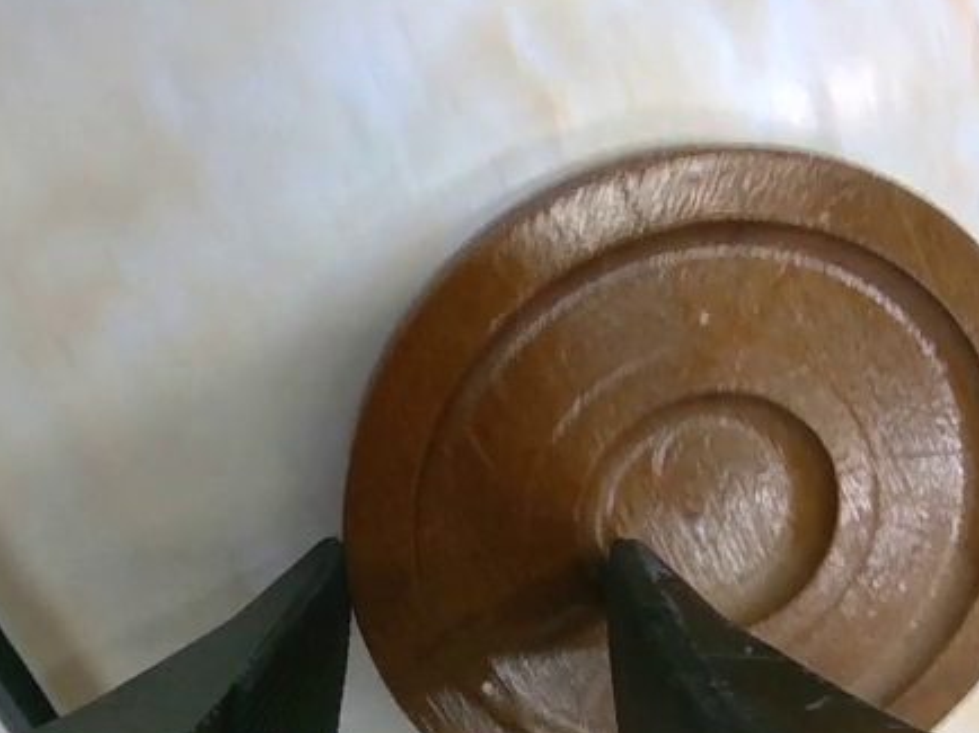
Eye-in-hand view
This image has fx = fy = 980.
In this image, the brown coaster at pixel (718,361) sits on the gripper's right.
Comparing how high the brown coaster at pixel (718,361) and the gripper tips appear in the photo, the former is higher.
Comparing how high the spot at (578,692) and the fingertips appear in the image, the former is lower.
